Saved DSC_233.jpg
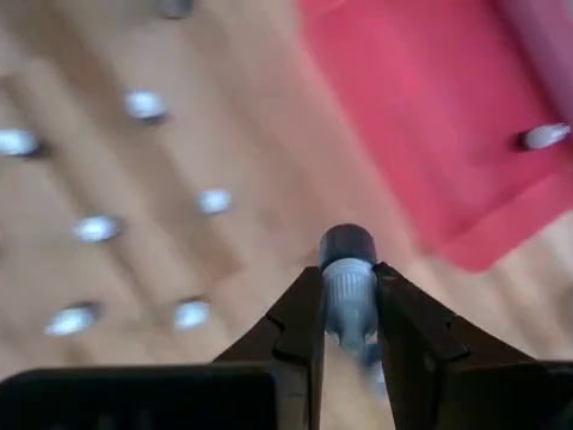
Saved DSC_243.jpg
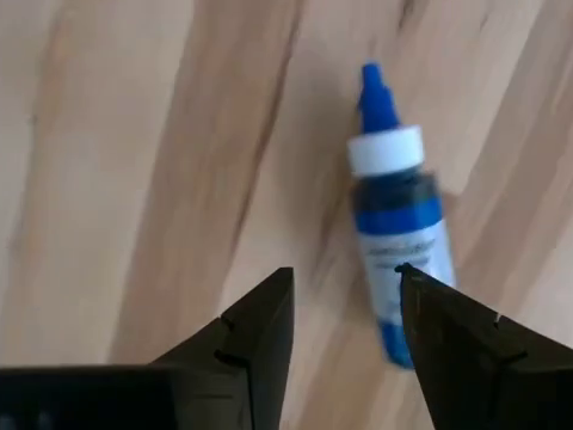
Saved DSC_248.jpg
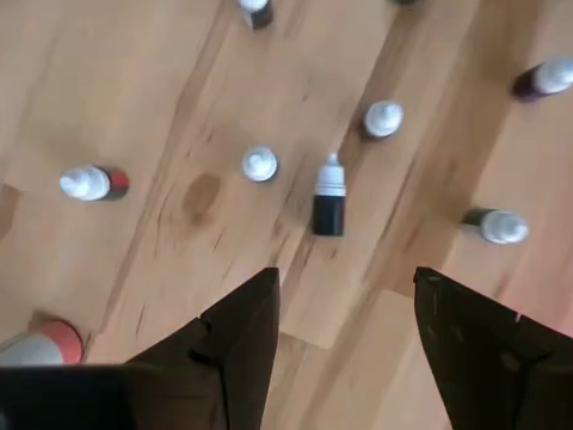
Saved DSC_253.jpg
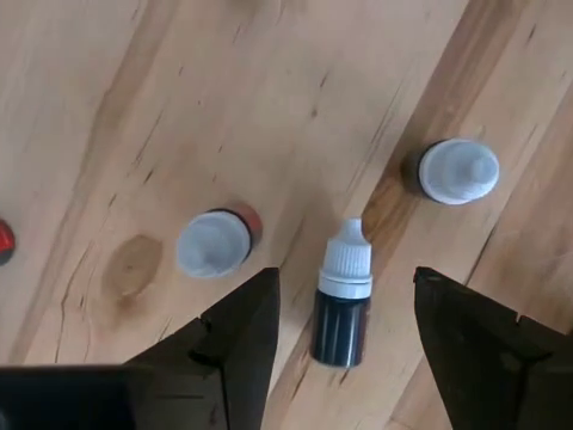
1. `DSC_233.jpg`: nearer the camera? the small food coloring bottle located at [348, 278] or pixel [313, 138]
small food coloring bottle located at [348, 278]
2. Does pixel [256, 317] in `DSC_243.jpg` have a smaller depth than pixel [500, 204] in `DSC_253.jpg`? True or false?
True.
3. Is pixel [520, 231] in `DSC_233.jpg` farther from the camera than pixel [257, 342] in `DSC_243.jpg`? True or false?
True.
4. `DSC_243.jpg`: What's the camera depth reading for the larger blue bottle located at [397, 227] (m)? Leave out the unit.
0.137
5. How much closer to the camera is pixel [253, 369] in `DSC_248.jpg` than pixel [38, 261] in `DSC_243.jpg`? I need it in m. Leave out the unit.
0.100
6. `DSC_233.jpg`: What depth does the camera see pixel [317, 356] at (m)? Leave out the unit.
0.074
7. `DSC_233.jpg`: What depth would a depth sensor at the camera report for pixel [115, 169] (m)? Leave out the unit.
0.323
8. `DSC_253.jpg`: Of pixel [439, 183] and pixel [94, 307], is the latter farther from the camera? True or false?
True.
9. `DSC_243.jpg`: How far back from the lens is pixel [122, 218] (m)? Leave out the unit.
0.172
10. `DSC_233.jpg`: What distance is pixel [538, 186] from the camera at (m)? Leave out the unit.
0.342
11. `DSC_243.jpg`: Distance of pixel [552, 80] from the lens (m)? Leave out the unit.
0.152
